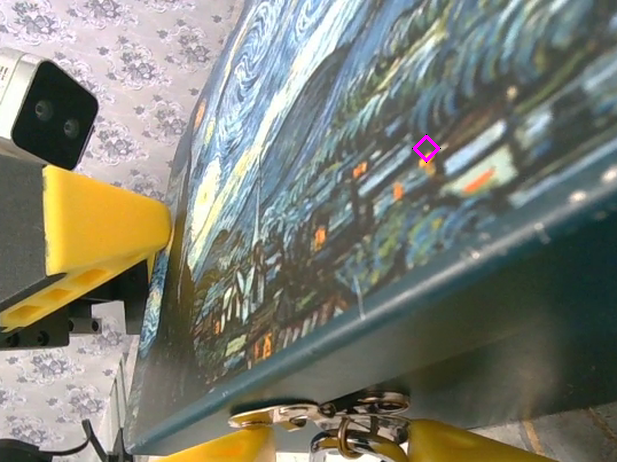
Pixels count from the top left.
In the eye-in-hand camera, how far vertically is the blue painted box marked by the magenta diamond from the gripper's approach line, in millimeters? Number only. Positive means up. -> +64
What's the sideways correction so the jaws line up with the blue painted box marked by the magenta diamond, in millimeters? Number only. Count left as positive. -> -8
